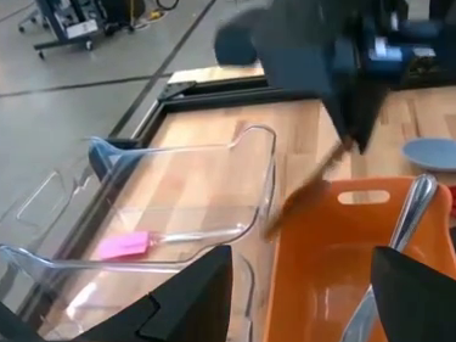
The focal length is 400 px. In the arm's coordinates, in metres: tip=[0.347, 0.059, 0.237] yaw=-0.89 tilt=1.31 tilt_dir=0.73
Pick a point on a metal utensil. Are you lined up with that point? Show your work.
Metal utensil: pixel (354, 340)
Going straight down, the gripper lands: below the picture
Gap right in the picture ≈ 0.022 m
Gap up in the picture ≈ 0.106 m
Picture right, in the arm's axes = (cos(yaw), sin(yaw)) = (cos(-0.89), sin(-0.89)) = (0.629, -0.777)
Picture up, in the arm's axes = (-sin(yaw), cos(yaw)) = (0.777, 0.629)
Move = gap right × picture right + gap up × picture up = 0.022 × (0.629, -0.777) + 0.106 × (0.777, 0.629) = (0.096, 0.050) m
Goal = tip + move = (0.347, 0.059) + (0.096, 0.050) = (0.443, 0.109) m
Length of the move = √(0.096² + 0.050²) = 0.108 m
Lined up (within 0.02 m)? 0.108 ≥ 0.02, so no
